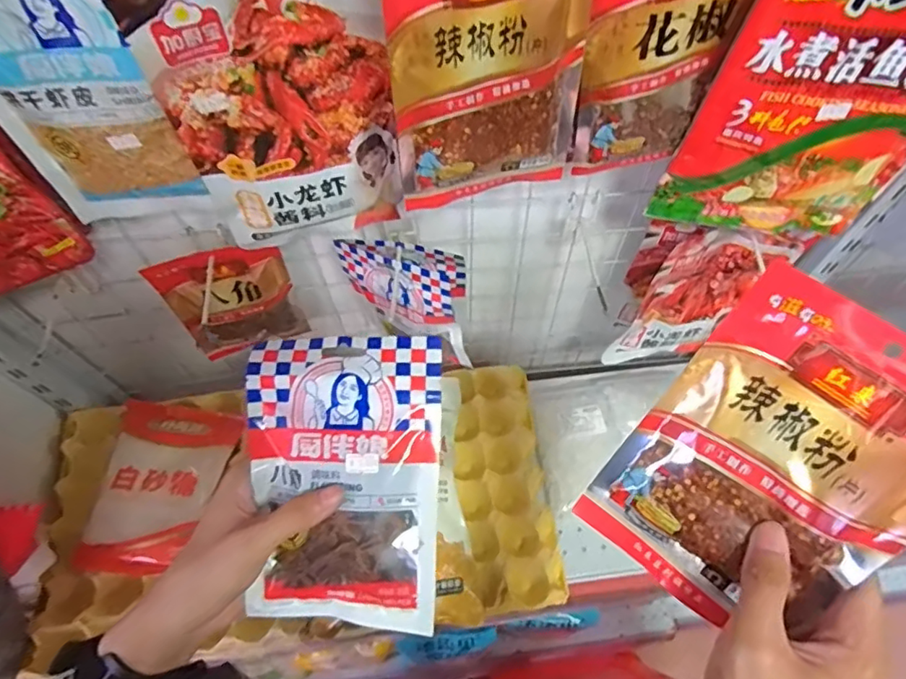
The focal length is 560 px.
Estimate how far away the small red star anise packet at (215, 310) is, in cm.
61.2
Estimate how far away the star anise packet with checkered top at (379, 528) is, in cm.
36.9
